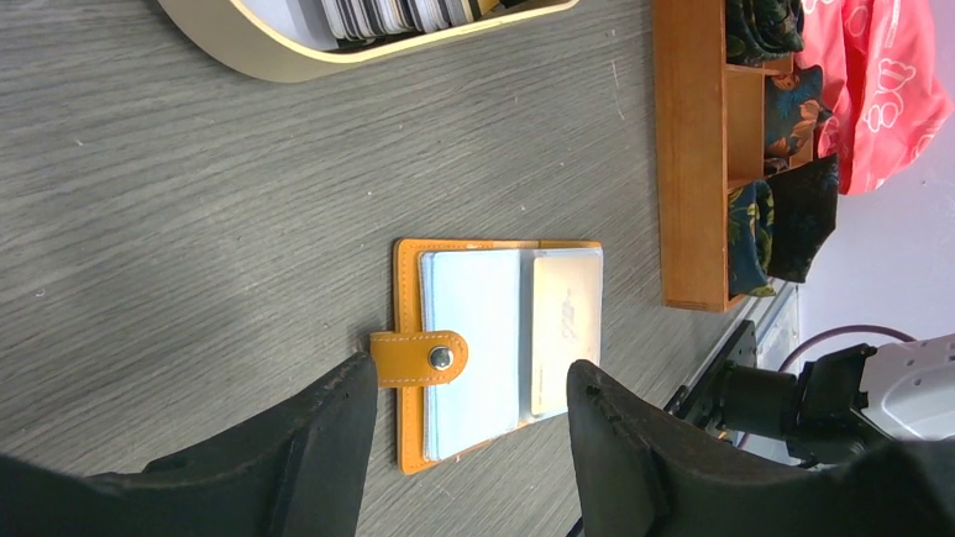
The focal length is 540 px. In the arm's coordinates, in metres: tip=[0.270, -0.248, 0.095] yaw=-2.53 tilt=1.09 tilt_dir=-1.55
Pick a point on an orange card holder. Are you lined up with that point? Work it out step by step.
Orange card holder: pixel (410, 354)
Going straight down, the gripper lands at: (317, 339)
Error right in the picture ~ 0.028 m
Error up in the picture ~ -0.007 m
Picture right, in the arm's axes = (cos(yaw), sin(yaw)) = (cos(-2.53), sin(-2.53)) = (-0.819, -0.574)
Picture up, in the arm's axes = (-sin(yaw), cos(yaw)) = (0.574, -0.819)
Move = error right * picture right + error up * picture up = 0.028 * (-0.819, -0.574) + (-0.007) * (0.574, -0.819) = (-0.027, -0.010) m
Goal = tip + move = (0.270, -0.248) + (-0.027, -0.010) = (0.243, -0.258) m
Length of the move = sqrt((-0.027)**2 + (-0.010)**2) = 0.029 m
Lined up (within 0.02 m)? 0.029 >= 0.02, so no
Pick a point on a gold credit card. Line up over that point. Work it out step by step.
Gold credit card: pixel (567, 268)
Going straight down, the gripper lands at: (317, 339)
Error right in the picture ~ 0.141 m
Error up in the picture ~ 0.029 m
Picture right, in the arm's axes = (cos(yaw), sin(yaw)) = (cos(-2.53), sin(-2.53)) = (-0.819, -0.574)
Picture up, in the arm's axes = (-sin(yaw), cos(yaw)) = (0.574, -0.819)
Move = error right * picture right + error up * picture up = 0.141 * (-0.819, -0.574) + 0.029 * (0.574, -0.819) = (-0.099, -0.105) m
Goal = tip + move = (0.270, -0.248) + (-0.099, -0.105) = (0.171, -0.353) m
Length of the move = sqrt((-0.099)**2 + (-0.105)**2) = 0.144 m
Already lined up (within 0.02 m)? 0.144 >= 0.02, so no
